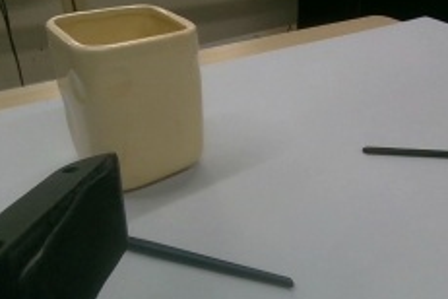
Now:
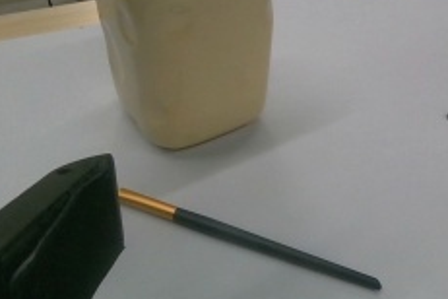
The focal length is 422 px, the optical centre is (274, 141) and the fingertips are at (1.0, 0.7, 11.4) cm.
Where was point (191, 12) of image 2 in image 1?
[129, 74]
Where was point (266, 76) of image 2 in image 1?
[201, 125]
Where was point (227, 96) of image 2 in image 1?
[167, 142]
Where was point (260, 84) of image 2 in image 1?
[196, 132]
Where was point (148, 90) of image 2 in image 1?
[97, 139]
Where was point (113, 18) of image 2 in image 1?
[68, 85]
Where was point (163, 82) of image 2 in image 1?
[110, 131]
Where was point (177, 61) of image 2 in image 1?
[120, 113]
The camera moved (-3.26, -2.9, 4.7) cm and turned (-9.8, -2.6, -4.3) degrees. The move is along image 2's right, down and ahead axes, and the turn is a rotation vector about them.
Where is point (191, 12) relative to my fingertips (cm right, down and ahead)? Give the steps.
In image 1: (129, 74)
Lens distortion: small
Without the rotation = (129, 74) rotated by (9.8, 2.6, 4.3) degrees = (152, -12)
Shift in x = 152 - 191 = -39 px
Pixels from centre = 152 - 274 = -122 px
Depth = (focal length * move right - pixels from centre * move ahead) / shift = (422 * (-3.26) - (-122) * 4.7) / (-39) = (-1375.72 - (-573.4)) / (-39) = -802.32 / (-39) = 20.6 cm
Right of the camera = (x - centre x) * depth / focal length = (191 - 274) * 20.6 / 422 = -4.1 cm
Down from the camera = (y - centre y) * depth / focal length = (12 - 141) * 20.6 / 422 = -6.3 cm
From the fingertips = (right, down, depth) - fingertips = (-4.1, -6.3, 20.6) - (1.0, 0.7, 11.4) = (-5.1, -7.0, 9.2) cm
If I closed now, would that point be between the fingertips? no
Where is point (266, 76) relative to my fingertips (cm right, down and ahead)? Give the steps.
In image 1: (201, 125)
Lens distortion: small
Without the rotation = (201, 125) rotated by (9.8, 2.6, 4.3) degrees = (223, 47)
Shift in x = 223 - 266 = -43 px
Pixels from centre = 223 - 274 = -51 px
Depth = (focal length * move right - pixels from centre * move ahead) / shift = (422 * (-3.26) - (-51) * 4.7) / (-43) = (-1375.72 - (-239.7)) / (-43) = -1136.02 / (-43) = 26.4 cm
Right of the camera = (x - centre x) * depth / focal length = (266 - 274) * 26.4 / 422 = -0.5 cm
Down from the camera = (y - centre y) * depth / focal length = (76 - 141) * 26.4 / 422 = -4.1 cm
From the fingertips = (right, down, depth) - fingertips = (-0.5, -4.1, 26.4) - (1.0, 0.7, 11.4) = (-1.5, -4.8, 15.0) cm
If I closed now, would that point be between the fingertips? no
